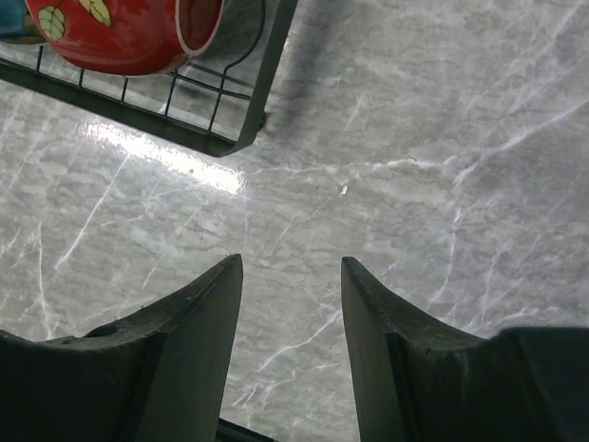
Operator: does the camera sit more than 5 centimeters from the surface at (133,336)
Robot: Yes.
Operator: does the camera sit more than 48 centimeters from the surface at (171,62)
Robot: No.
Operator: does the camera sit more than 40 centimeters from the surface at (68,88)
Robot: No.
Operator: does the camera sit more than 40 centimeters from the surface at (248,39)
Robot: No.
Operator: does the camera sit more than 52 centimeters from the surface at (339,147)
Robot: No.
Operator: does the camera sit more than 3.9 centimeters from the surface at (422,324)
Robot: Yes.
